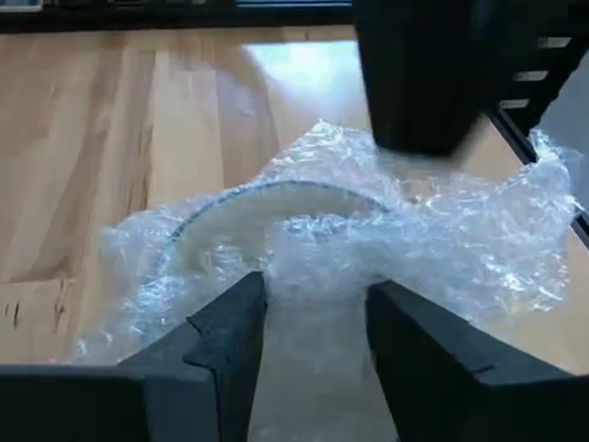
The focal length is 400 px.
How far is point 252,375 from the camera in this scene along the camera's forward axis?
88 millimetres

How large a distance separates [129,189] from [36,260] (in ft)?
0.204

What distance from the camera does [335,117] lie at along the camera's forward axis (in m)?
0.283

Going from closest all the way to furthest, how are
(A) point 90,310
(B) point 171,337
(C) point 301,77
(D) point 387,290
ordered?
(B) point 171,337 < (D) point 387,290 < (A) point 90,310 < (C) point 301,77

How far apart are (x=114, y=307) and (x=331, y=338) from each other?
0.426 feet

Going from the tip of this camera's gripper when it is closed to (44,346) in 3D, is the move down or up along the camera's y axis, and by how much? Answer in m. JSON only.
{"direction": "down", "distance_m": 0.037}

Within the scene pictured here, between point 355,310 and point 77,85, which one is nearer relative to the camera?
point 355,310

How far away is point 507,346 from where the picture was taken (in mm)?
68

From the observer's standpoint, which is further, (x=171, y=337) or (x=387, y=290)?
(x=387, y=290)

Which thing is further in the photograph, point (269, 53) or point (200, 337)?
point (269, 53)

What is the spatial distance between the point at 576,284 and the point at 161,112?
0.892 ft

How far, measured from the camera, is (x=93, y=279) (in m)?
0.194

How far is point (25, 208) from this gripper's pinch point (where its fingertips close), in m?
0.192

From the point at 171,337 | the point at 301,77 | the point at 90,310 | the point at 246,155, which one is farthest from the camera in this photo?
the point at 301,77

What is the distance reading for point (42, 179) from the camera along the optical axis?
0.229 meters

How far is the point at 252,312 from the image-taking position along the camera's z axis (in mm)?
85

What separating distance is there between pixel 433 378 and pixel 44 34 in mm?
387

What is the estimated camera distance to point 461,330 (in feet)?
0.238

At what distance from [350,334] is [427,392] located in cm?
3.0

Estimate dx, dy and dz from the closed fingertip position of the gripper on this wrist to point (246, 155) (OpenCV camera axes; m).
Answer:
(-0.037, -0.062, 0.145)

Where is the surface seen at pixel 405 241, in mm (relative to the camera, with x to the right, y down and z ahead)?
(27, 5, 100)

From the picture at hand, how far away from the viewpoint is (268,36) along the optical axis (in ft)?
1.124

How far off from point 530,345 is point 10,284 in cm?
25.2

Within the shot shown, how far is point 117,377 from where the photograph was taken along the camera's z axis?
0.111 feet

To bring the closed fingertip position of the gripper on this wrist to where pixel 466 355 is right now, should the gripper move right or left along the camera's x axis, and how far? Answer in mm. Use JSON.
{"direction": "right", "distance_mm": 22}

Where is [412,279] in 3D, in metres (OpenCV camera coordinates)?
(0.030, 0.015, 0.101)

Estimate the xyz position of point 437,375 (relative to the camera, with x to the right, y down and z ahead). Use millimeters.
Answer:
(24, 26, 67)
